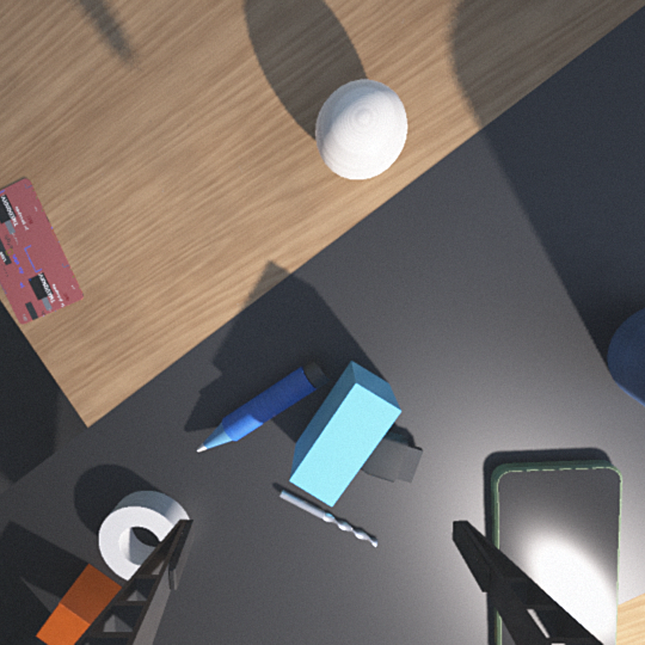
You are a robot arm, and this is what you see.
1. image from the wrist: is it up or down to get on the ball seen at column 361, row 129
up
2. Guess how far the roll of tape seen at column 136, row 513 is from the lens. Measure in mm. Just the number.
280
3. Which way, and how far, should the hand shift sideways to be centered on the plug seen at column 393, row 459 (mm)? Just the number. Count left as positive.
-55
4. Would a 60 millimeters advance of the TCP along its approach vector fall short of the phone seen at column 563, row 535?
Yes.
5. am i left of the phone seen at column 563, row 535
Yes.
